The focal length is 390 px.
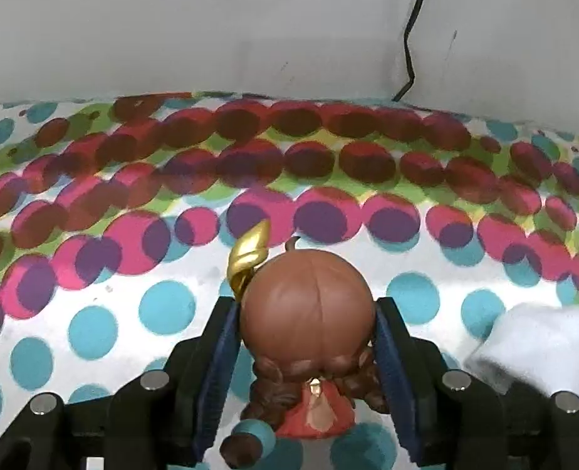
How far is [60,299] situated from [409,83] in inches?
8.61

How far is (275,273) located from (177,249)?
0.07 meters

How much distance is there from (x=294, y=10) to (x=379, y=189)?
10.3 cm

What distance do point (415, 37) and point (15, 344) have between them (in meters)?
0.25

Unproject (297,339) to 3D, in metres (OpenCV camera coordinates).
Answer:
(0.002, 0.029, 0.103)

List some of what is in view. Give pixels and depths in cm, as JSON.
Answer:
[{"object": "small brown-haired figurine", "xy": [308, 316], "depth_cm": 10.4}, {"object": "dotted tablecloth", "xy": [123, 335], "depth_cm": 14.3}]

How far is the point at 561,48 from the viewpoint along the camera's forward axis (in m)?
0.17

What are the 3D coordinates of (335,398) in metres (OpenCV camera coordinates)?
(0.013, 0.048, 0.105)

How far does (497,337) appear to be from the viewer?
0.409 feet

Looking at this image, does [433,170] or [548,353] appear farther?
[433,170]

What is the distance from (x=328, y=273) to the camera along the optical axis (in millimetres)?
108

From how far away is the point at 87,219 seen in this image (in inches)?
6.69

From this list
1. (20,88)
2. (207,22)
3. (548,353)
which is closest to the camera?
(548,353)

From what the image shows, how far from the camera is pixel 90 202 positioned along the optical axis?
17.5cm

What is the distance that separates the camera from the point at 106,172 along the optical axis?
0.18 meters

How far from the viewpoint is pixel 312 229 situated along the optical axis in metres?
0.17

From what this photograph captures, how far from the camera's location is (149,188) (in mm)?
181

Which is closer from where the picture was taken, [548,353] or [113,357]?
[548,353]
